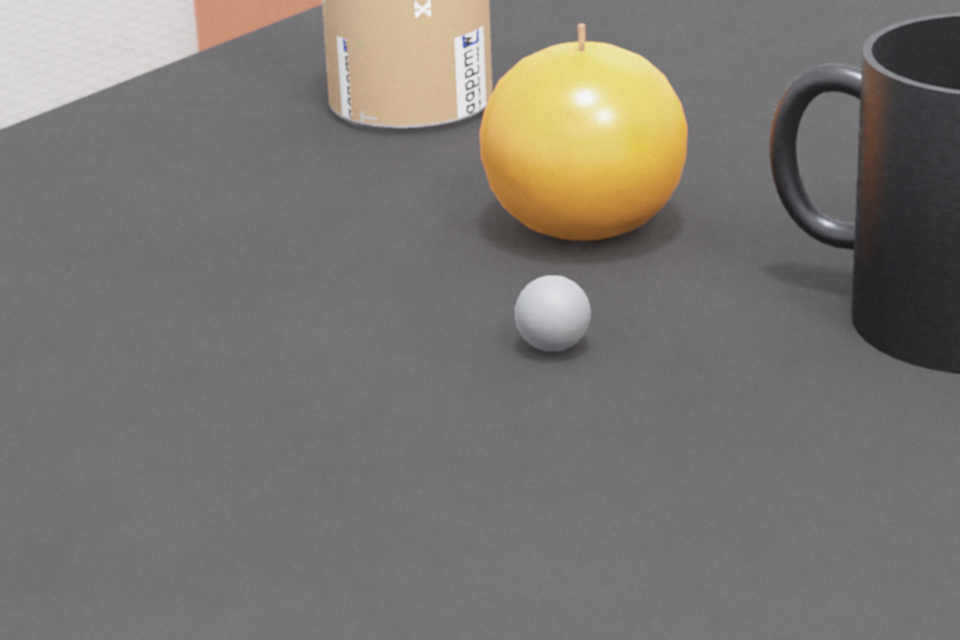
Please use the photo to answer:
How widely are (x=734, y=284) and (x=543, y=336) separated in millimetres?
95

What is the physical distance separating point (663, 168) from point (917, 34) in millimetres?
110

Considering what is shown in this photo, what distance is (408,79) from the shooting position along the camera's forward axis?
96.2cm

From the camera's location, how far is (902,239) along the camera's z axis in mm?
743

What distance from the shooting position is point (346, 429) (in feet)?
2.398

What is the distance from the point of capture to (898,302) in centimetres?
75.3

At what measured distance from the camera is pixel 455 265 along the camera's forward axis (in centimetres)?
84.6

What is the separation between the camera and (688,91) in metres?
1.012

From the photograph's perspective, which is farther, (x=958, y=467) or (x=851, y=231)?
(x=851, y=231)

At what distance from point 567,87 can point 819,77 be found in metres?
0.099

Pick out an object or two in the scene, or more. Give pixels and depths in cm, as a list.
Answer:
- mug [893,186]: 73.9 cm

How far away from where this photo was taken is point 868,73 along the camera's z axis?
2.426ft

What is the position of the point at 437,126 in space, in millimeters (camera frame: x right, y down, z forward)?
(-19, -85, 976)

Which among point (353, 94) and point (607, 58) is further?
point (353, 94)

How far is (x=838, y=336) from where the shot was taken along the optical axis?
2.558 ft

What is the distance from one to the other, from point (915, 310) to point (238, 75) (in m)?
0.418

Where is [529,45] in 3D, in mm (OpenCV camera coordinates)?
(24, -134, 1078)
